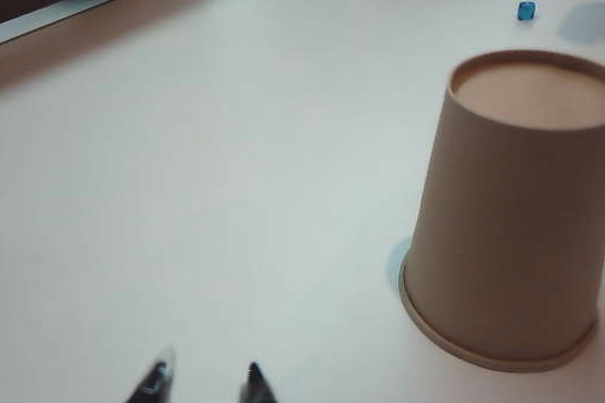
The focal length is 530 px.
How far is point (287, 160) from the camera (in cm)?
30.9
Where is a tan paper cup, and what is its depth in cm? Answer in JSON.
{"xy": [499, 281], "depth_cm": 17.5}
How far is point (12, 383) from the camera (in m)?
0.21
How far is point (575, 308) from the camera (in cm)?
18.1
